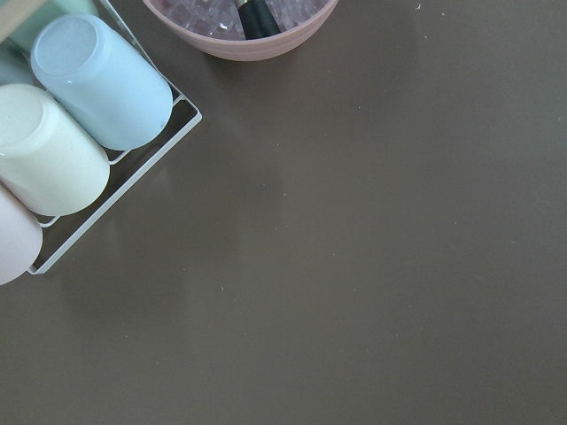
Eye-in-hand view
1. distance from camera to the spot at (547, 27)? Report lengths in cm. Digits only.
42.6
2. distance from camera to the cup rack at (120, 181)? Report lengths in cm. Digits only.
41.1
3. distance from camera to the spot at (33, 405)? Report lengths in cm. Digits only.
38.8
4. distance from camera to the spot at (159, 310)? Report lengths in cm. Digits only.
39.8
